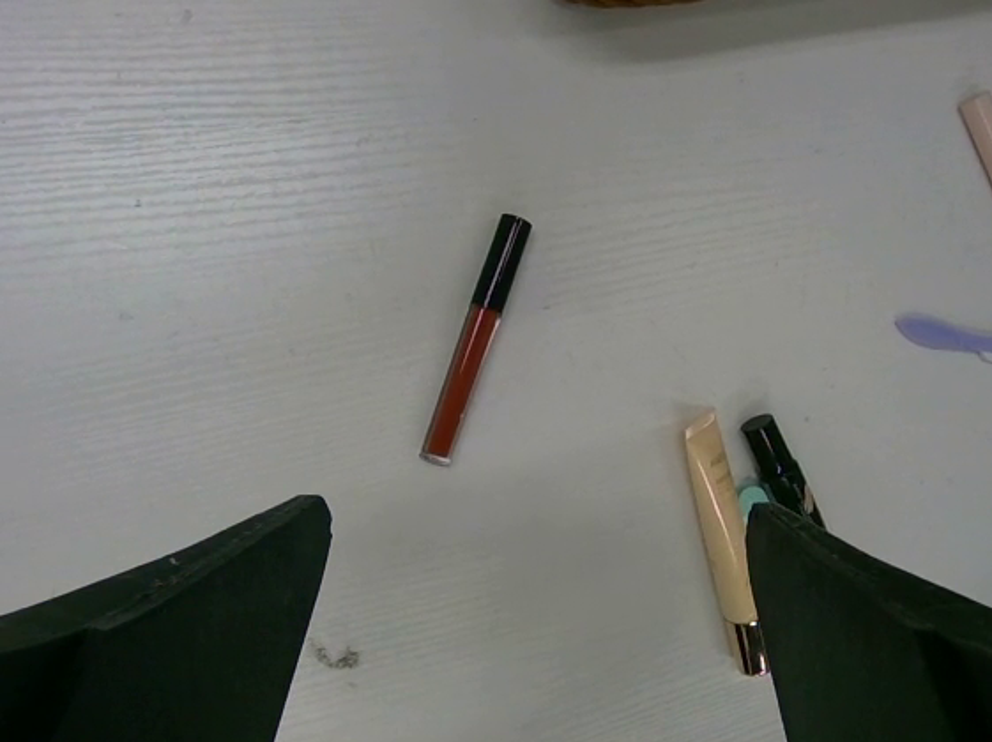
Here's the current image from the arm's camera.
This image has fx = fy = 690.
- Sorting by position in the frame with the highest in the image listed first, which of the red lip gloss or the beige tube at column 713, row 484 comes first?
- the red lip gloss
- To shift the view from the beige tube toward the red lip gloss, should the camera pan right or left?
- left
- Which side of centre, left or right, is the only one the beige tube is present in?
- right
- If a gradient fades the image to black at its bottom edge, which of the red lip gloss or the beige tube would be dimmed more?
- the beige tube
